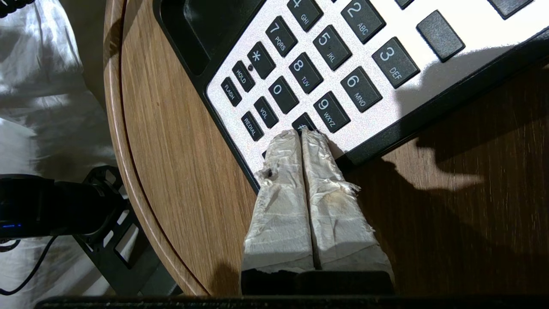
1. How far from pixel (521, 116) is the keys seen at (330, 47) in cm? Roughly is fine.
Roughly 8 cm.
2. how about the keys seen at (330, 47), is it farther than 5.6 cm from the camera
Yes.
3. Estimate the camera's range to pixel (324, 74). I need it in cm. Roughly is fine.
11 cm, roughly.
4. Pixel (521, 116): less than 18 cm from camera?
Yes.
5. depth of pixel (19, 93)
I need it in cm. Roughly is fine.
The depth is 38 cm.
